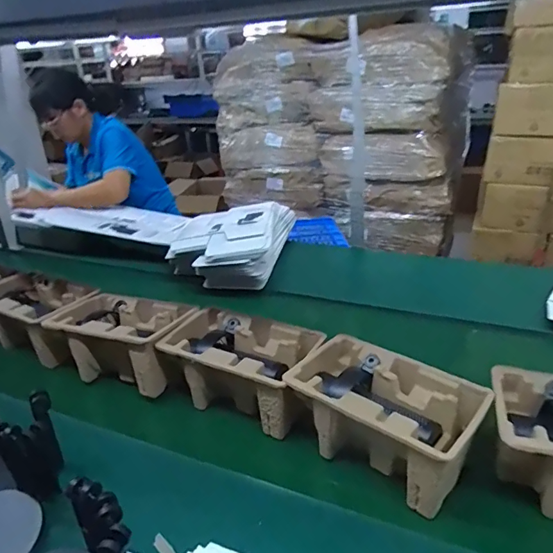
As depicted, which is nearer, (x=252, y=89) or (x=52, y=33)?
(x=52, y=33)

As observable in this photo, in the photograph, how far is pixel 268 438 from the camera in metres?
0.653

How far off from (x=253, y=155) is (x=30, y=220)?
1.037 metres

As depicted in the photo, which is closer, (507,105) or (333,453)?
(333,453)

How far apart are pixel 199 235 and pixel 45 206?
64.2cm

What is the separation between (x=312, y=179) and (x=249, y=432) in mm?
1582

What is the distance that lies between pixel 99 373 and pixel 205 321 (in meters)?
0.200

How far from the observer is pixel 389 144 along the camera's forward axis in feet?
6.258

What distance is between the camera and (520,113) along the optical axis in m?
1.639

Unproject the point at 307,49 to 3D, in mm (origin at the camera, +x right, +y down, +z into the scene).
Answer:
(132, -963, 1941)

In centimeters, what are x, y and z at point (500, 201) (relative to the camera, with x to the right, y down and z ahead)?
(85.9, -28.9, 175.5)

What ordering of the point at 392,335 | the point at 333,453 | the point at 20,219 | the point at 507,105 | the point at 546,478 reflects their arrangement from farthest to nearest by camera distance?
1. the point at 507,105
2. the point at 20,219
3. the point at 392,335
4. the point at 333,453
5. the point at 546,478

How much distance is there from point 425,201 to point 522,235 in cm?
40.3

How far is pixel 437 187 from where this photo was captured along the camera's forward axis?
1.910 m

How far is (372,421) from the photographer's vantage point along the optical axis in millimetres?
509

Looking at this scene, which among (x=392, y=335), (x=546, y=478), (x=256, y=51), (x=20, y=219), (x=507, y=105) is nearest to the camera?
(x=546, y=478)

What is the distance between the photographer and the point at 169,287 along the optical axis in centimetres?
122.3

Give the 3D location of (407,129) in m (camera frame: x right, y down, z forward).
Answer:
(0.530, -0.597, 1.859)

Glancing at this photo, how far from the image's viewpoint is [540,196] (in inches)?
66.39

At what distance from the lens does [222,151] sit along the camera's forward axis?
2.276 meters

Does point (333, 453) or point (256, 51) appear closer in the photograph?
point (333, 453)

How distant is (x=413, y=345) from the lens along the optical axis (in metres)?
0.987

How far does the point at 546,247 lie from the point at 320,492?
149.5cm
